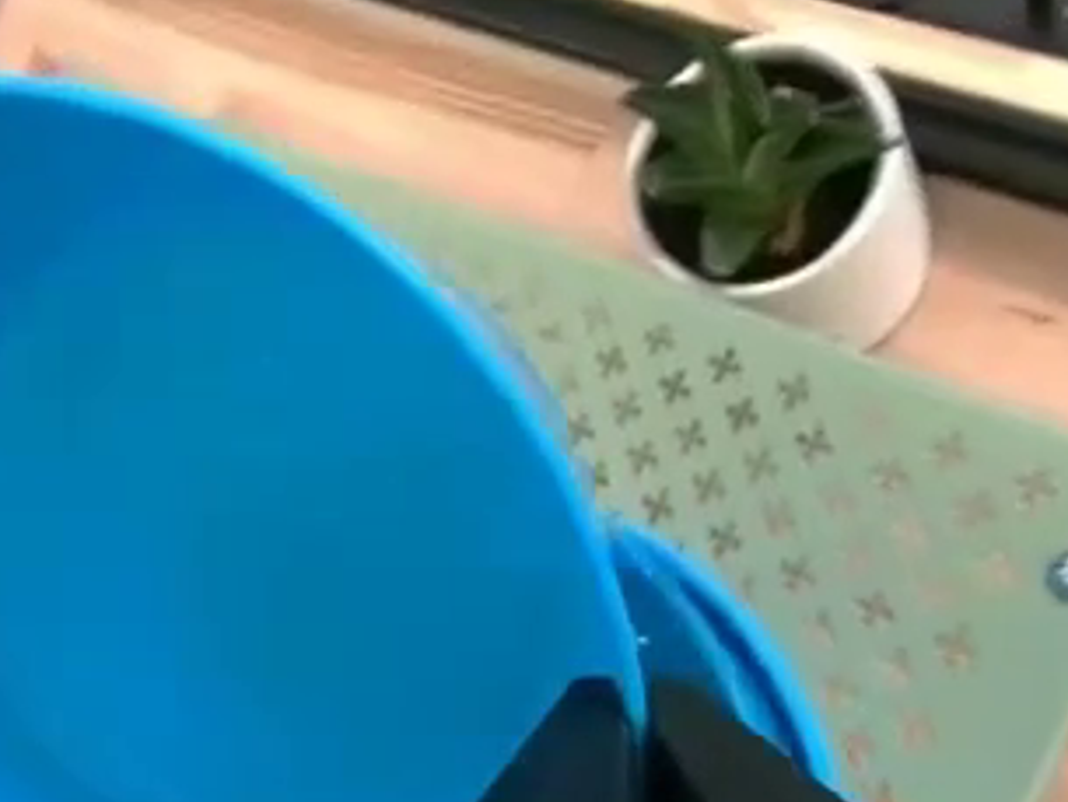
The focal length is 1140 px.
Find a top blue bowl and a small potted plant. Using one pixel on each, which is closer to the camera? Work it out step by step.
Top blue bowl: pixel (96, 572), depth ≈ 15.2 cm
Small potted plant: pixel (772, 169), depth ≈ 29.7 cm
Comparison: 15.2 < 29.7
Closer to the camera: top blue bowl
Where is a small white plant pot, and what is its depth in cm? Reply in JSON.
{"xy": [849, 295], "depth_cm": 31.6}
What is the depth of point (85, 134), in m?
0.107
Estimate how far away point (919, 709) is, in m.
0.208
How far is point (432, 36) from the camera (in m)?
0.453
